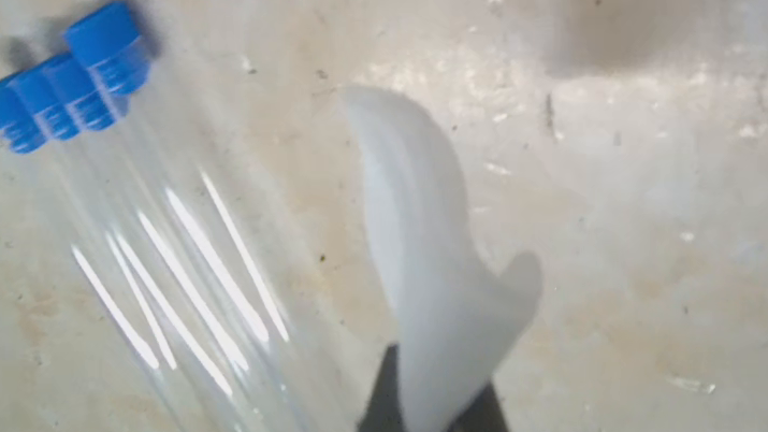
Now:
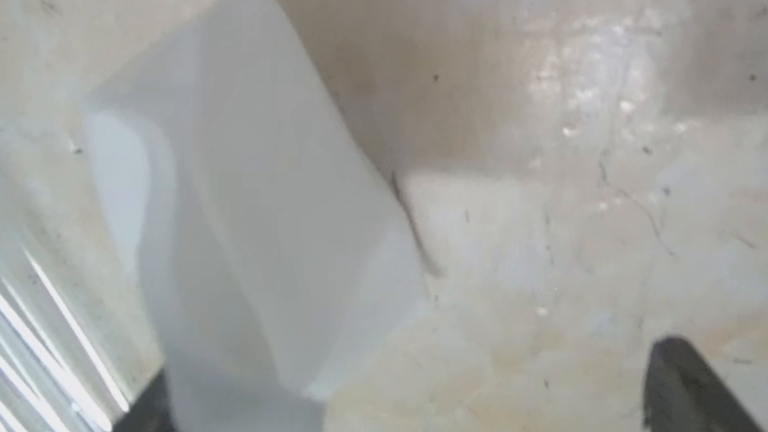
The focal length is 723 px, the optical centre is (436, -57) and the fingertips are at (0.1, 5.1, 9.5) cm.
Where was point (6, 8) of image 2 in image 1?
out of view
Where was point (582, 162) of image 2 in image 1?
[738, 86]
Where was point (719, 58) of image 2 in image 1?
out of view
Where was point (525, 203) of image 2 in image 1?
[678, 127]
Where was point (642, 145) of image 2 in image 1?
out of view
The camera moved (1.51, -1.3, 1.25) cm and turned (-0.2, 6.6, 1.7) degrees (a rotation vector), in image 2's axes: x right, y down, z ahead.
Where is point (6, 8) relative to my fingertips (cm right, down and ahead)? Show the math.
Match in image 1: out of view, so can't triangulate
Depth ≈ 15.1 cm
Right of the camera ≈ -9.0 cm
Down from the camera ≈ 1.2 cm
Offset = (right, down, depth) - fingertips = (-9.0, 1.2, 15.1) - (0.1, 5.1, 9.5) = (-9.1, -3.9, 5.6) cm
If I closed now, would that point be between the fingertips? no
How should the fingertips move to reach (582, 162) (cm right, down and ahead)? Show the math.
Match in image 1: (738, 86)
Lens distortion: small
Corrected for the turn = (738, 86) rotated by (0.2, -6.6, -1.7) degrees = (648, 70)
Disparity in y = 70 - 162 = -92 px
Pixels from centre = 70 - (-57) = 127 px
Depth = (focal length * move down - pixels from centre * move ahead) / disparity = (723 * (-1.3) - 127 * 1.25) / (-92) = (-939.9 - 158.75) / (-92) = -1098.65 / (-92) = 11.9 cm
Right of the camera ≈ 2.4 cm
Down from the camera ≈ 3.4 cm
Offset = (right, down, depth) - fingertips = (2.4, 3.4, 11.9) - (0.1, 5.1, 9.5) = (2.3, -1.7, 2.4) cm
If I closed now, would that point be between the fingertips? no
